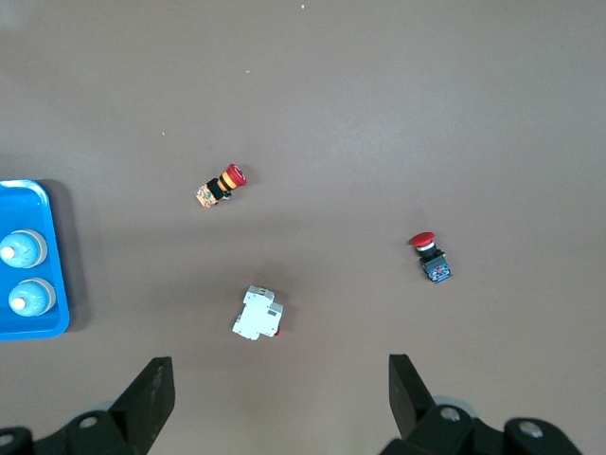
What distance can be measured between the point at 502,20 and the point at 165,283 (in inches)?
26.80

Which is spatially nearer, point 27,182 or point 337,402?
point 27,182

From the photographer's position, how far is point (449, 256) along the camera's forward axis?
0.607 metres

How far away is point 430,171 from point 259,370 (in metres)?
0.446

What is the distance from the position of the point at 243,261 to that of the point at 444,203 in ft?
1.128

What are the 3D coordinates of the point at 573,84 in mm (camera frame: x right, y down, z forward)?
(415, -223, 561)

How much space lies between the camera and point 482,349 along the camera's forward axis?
631 mm

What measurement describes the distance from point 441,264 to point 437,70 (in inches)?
11.92

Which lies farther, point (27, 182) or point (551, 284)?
point (551, 284)

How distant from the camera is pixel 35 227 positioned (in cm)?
61.1

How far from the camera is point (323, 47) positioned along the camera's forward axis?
1.843ft

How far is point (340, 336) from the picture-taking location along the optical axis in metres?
0.633

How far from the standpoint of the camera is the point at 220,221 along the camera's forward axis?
60.7 centimetres

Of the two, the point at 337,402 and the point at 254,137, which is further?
the point at 337,402

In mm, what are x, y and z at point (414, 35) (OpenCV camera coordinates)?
(167, -296, 556)

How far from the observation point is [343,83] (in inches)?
22.41

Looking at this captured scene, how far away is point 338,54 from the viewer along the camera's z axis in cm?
56.3
